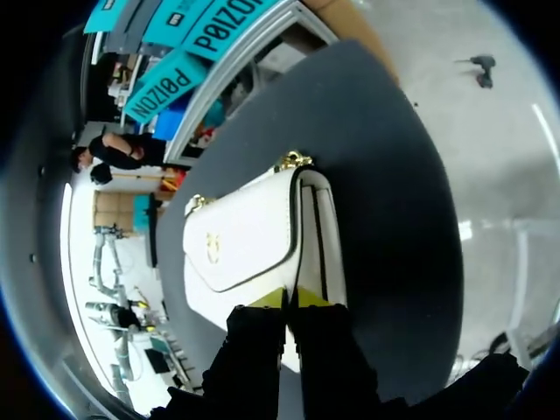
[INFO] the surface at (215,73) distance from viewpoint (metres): 0.456
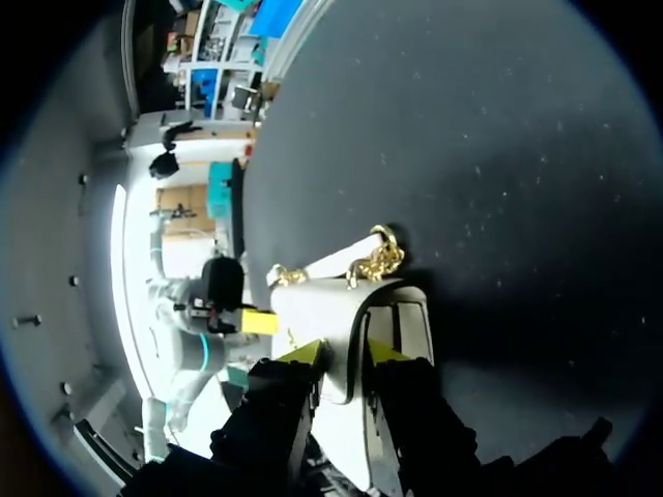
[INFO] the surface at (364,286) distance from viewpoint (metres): 0.115
